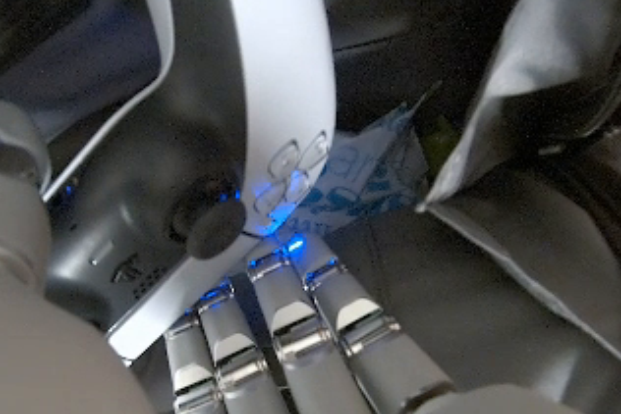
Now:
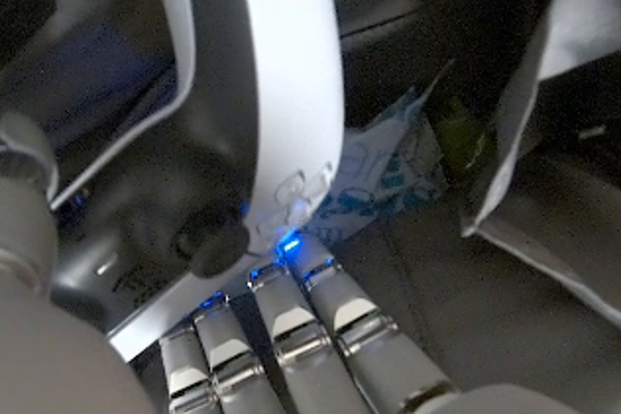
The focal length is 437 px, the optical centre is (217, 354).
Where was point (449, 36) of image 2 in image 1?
[436, 58]
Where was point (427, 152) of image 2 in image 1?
[413, 163]
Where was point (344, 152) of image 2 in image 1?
[335, 153]
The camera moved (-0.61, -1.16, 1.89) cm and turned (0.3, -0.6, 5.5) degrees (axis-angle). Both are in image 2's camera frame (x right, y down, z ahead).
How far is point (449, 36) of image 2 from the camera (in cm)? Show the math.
Match in image 1: (436, 58)
Lens distortion: small, but non-square pixels can throw off triangulation
Depth by eye ≈ 18.1 cm
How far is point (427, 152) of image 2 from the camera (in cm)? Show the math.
Match in image 1: (413, 163)
Lens distortion: small, but non-square pixels can throw off triangulation
Depth by eye ≈ 22.2 cm
